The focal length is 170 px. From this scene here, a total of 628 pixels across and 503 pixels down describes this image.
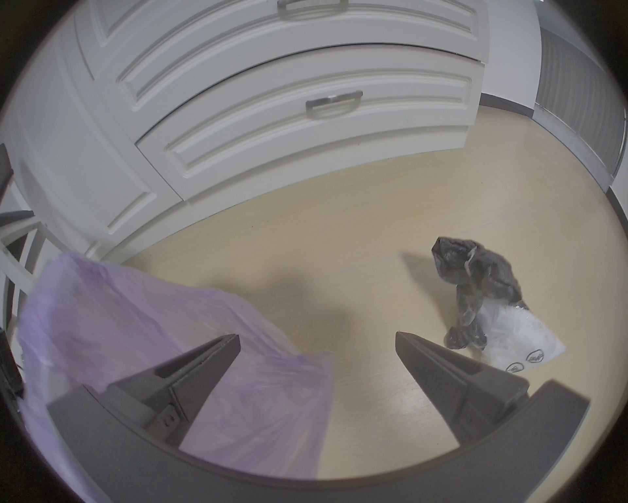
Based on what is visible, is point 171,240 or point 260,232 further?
point 171,240

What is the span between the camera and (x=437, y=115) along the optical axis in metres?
0.27

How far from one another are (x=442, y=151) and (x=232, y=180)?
0.56m

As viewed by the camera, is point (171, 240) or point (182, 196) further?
point (171, 240)

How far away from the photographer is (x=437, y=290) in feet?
0.69

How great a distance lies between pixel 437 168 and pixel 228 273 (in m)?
0.53

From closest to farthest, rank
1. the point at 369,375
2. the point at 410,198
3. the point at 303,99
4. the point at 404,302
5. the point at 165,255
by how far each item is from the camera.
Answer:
the point at 369,375
the point at 404,302
the point at 303,99
the point at 410,198
the point at 165,255

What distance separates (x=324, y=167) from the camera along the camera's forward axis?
377 mm

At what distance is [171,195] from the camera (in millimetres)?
331

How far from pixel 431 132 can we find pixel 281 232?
1.461 feet

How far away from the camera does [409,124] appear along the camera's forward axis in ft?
0.97

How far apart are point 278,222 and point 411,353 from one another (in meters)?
0.32

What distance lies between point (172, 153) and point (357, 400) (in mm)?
525

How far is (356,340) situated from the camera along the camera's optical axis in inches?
8.09

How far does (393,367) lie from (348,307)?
10.1 centimetres

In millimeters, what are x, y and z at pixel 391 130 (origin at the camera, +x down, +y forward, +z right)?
(-273, 310, 173)

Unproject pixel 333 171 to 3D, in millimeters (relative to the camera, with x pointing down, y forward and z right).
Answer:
(-197, 393, 48)

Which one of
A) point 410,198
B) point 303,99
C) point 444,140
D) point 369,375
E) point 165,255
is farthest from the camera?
point 165,255

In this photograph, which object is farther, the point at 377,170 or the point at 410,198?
the point at 377,170

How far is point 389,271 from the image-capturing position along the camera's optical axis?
0.795 feet

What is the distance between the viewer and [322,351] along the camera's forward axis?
20.7cm

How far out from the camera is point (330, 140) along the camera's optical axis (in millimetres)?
317

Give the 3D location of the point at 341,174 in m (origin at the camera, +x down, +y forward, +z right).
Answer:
(-0.186, 0.383, 0.066)
